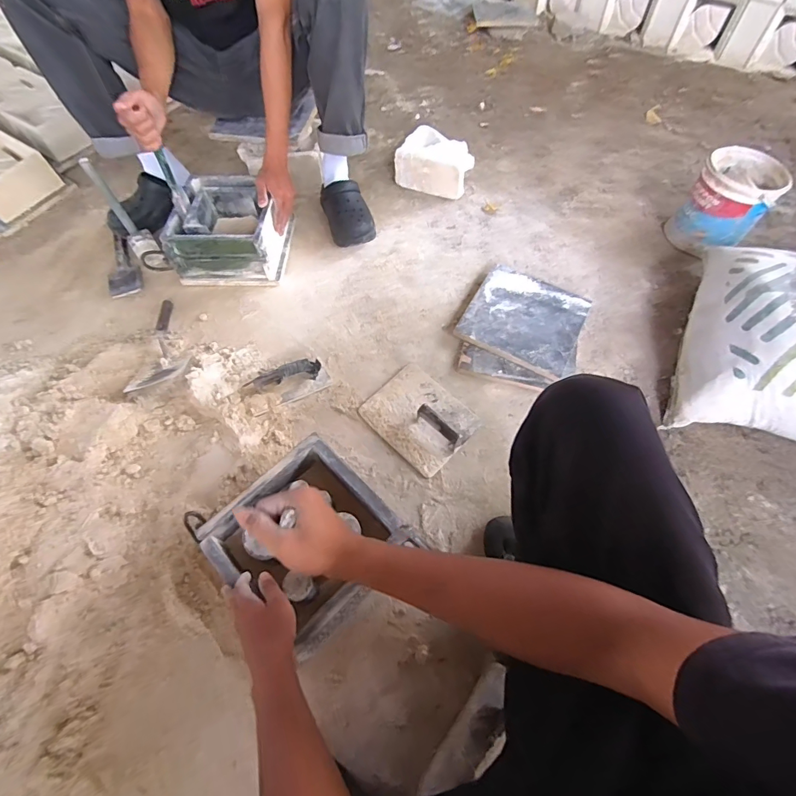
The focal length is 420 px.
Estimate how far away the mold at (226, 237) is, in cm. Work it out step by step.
Edge pixels: (158, 236), (292, 236)
Actual size ≈ 32.9 cm
Size in the image = 292 - 158 = 134 px
Distance from the camera = focal length * actual size / size in the image = 420 * 32.9 / 134 = 103.1 cm
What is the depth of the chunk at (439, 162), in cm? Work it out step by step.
Edge pixels: (395, 150), (465, 177)
Actual size ≈ 21.5 cm
Size in the image = sqrt((465 - 395)^2 + (177 - 150)^2) = 75 px
Distance from the camera = focal length * actual size / size in the image = 420 * 21.5 / 75 = 120.4 cm
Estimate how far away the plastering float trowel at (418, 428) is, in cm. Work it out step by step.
Edge pixels: (383, 385), (456, 452)
Actual size ≈ 19.9 cm
Size in the image = sqrt((456 - 383)^2 + (452 - 385)^2) = 99 px
Distance from the camera = focal length * actual size / size in the image = 420 * 19.9 / 99 = 84.4 cm
